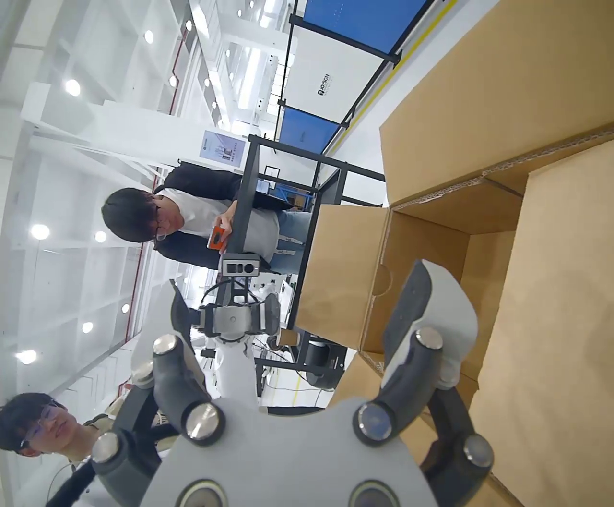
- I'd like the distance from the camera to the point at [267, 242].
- It's roughly 1.146 m from the lens.
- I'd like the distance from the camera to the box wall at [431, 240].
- It's roughly 0.365 m from the lens.
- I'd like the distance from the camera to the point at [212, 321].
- It's roughly 0.340 m from the lens.
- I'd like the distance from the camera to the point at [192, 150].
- It's roughly 3.523 m from the lens.
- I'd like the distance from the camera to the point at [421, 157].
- It's roughly 0.257 m from the lens.
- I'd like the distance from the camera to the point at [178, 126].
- It's roughly 3.432 m from the lens.
